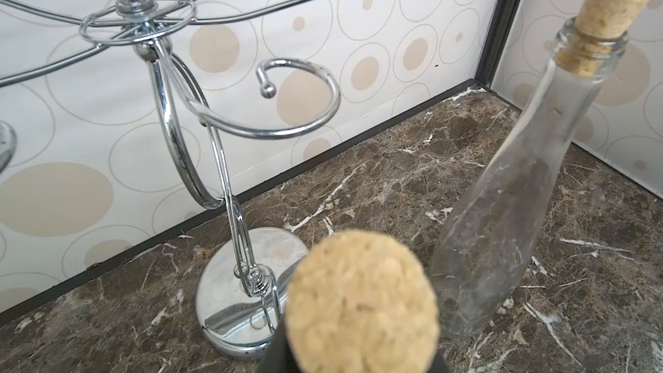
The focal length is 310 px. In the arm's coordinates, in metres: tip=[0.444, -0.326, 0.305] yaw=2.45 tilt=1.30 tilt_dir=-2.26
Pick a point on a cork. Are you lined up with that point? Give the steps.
Cork: at (362, 305)
Going straight down, the gripper lands at: (349, 324)
Error right in the picture: about 0.004 m
Error up in the picture: about -0.012 m (measured parallel to the ground, though from here the point appears above the landing spot)
Picture right, in the arm's axes = (cos(yaw), sin(yaw)) = (cos(2.45), sin(2.45)) = (-0.770, 0.638)
Picture up, in the arm's axes = (-sin(yaw), cos(yaw)) = (-0.638, -0.770)
Move = error right * picture right + error up * picture up = 0.004 * (-0.770, 0.638) + (-0.012) * (-0.638, -0.770) = (0.005, 0.012) m
New position = tip + move = (0.444, -0.326) + (0.005, 0.012) = (0.449, -0.314) m
Distance to move = sqrt(0.005^2 + 0.012^2) = 0.013 m
Lined up (within 0.02 m)? 0.013 < 0.02, so yes
